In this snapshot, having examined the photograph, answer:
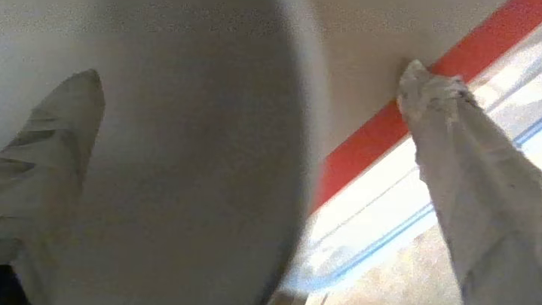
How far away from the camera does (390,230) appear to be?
34.4 centimetres

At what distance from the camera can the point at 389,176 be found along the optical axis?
0.342 m

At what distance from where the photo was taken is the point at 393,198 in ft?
1.112

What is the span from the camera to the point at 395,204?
33.9cm

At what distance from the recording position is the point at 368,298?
692mm
